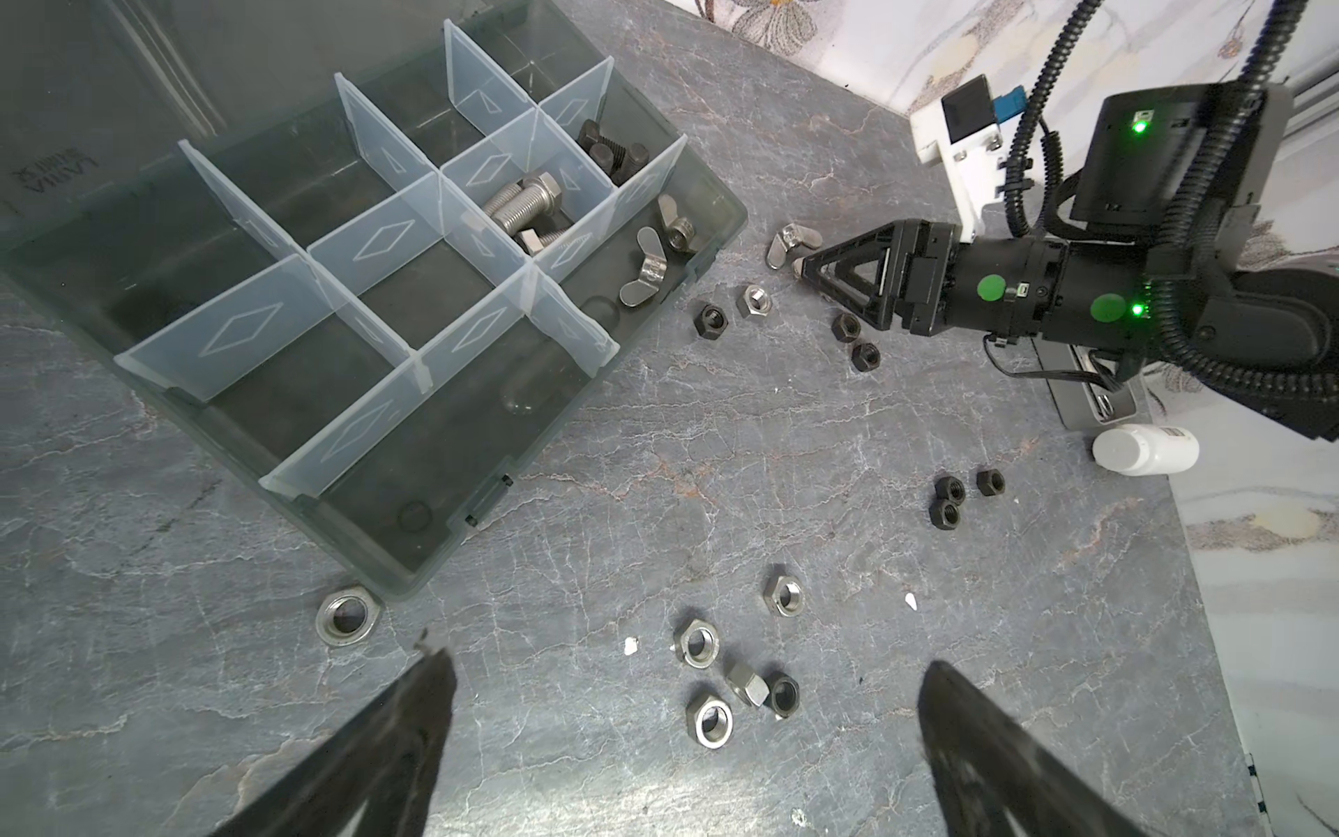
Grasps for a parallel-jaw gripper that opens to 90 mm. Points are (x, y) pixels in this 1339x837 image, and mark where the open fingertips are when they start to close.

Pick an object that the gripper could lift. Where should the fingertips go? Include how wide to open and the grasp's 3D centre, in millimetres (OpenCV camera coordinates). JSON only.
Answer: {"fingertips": [[778, 638], [780, 559]], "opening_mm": 46, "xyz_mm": [62, 114, 309]}

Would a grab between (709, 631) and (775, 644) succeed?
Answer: No

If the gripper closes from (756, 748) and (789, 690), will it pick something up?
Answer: No

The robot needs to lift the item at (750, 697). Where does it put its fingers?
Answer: [[709, 729], [766, 638]]

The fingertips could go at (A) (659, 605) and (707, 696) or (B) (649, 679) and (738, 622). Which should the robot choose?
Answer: B

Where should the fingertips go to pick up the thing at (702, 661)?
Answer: [[680, 690], [702, 599]]

